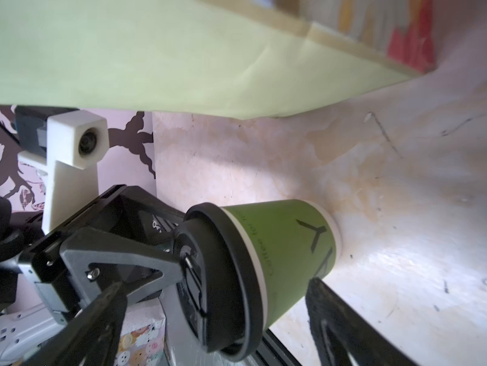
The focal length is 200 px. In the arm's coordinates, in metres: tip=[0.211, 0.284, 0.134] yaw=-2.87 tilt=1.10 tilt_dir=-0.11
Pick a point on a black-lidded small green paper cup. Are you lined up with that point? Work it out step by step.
Black-lidded small green paper cup: pixel (267, 245)
Where the gripper would land if lowered vertically: (253, 274)
Error right in the image ≈ -0.007 m (measured parallel to the ground, though from here the point appears right of the landing spot)
Error up in the image ≈ 0.007 m
Image right, in the arm's axes = (cos(yaw), sin(yaw)) = (cos(-2.87), sin(-2.87)) = (-0.963, -0.268)
Image up, in the arm's axes = (-sin(yaw), cos(yaw)) = (0.268, -0.963)
Move = error right * image right + error up * image up = -0.007 * (-0.963, -0.268) + 0.007 * (0.268, -0.963) = (0.009, -0.005) m
Target = tip + move = (0.211, 0.284) + (0.009, -0.005) = (0.220, 0.279) m
Length of the move = sqrt(0.009^2 + (-0.005)^2) = 0.010 m
Lined up (within 0.02 m)? 0.010 < 0.02, so yes
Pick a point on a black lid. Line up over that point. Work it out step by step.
Black lid: pixel (220, 298)
Where the gripper would land if lowered vertically: (253, 274)
Error right in the image ≈ -0.006 m
Error up in the image ≈ -0.011 m
Image right, in the arm's axes = (cos(yaw), sin(yaw)) = (cos(-2.87), sin(-2.87)) = (-0.963, -0.268)
Image up, in the arm's axes = (-sin(yaw), cos(yaw)) = (0.268, -0.963)
Move = error right * image right + error up * image up = -0.006 * (-0.963, -0.268) + (-0.011) * (0.268, -0.963) = (0.003, 0.012) m
Target = tip + move = (0.211, 0.284) + (0.003, 0.012) = (0.214, 0.296) m
Length of the move = sqrt(0.003^2 + 0.012^2) = 0.012 m
Lined up before the move (within 0.02 m)? 0.012 < 0.02, so yes
